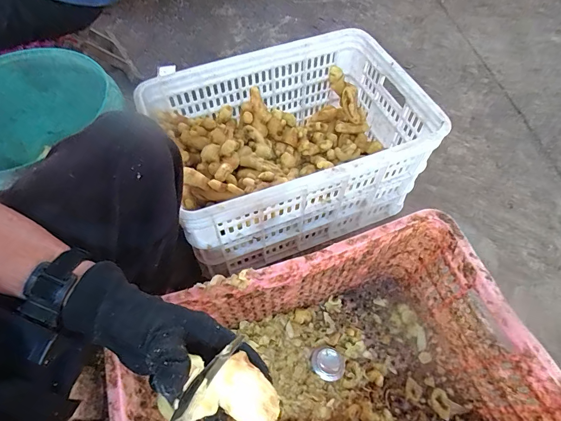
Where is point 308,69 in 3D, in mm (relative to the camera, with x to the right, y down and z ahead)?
(65, -333, 824)

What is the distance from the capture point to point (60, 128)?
0.756 m

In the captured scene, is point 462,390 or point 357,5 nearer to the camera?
point 462,390

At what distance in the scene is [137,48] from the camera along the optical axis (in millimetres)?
1204

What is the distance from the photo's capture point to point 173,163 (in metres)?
0.443

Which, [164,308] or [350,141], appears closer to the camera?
[164,308]

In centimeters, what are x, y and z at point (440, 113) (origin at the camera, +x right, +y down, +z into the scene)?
(29.7, -17.9, 64.8)

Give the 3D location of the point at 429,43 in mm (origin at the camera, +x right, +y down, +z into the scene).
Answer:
(501, -560, 1173)

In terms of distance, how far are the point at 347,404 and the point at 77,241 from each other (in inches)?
20.32

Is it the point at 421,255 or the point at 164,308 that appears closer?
the point at 164,308

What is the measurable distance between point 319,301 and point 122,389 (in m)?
0.404

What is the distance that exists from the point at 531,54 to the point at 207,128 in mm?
1123

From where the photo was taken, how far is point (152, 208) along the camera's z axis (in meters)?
0.430

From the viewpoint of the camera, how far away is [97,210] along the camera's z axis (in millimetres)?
382

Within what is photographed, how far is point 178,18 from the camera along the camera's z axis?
127.7 cm

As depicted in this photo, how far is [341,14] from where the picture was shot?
4.166 feet

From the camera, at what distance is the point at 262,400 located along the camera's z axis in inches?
12.44

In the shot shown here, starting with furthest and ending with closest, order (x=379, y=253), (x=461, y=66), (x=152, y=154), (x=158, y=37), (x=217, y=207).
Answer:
(x=158, y=37) → (x=461, y=66) → (x=379, y=253) → (x=217, y=207) → (x=152, y=154)

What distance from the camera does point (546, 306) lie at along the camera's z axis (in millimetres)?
737

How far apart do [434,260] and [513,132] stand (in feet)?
2.066

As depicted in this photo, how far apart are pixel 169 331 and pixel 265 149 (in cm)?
55.5

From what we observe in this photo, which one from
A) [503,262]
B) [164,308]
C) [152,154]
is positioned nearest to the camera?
[164,308]

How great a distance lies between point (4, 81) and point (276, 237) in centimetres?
59.2
